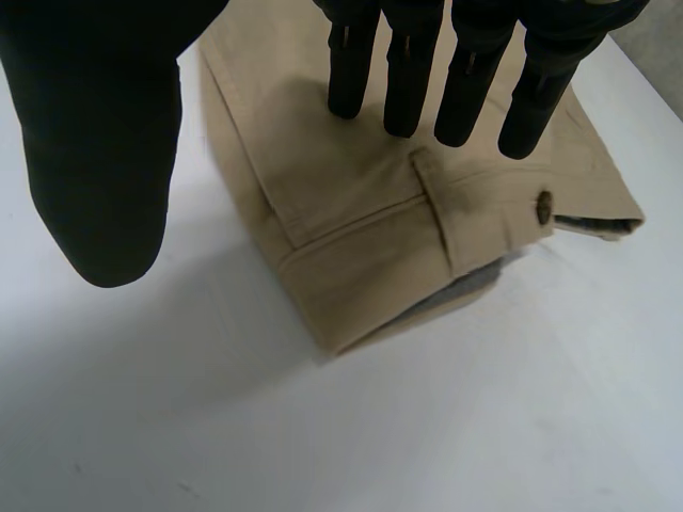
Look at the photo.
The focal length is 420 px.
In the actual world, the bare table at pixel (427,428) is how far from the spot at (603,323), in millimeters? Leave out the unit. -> 156
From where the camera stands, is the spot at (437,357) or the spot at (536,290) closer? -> spot at (437,357)
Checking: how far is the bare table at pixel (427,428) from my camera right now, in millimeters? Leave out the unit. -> 178
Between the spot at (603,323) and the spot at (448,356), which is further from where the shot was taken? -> spot at (603,323)
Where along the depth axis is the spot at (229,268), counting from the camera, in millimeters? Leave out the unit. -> 175
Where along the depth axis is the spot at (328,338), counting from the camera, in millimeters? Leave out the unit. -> 176
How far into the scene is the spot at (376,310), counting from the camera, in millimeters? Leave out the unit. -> 183
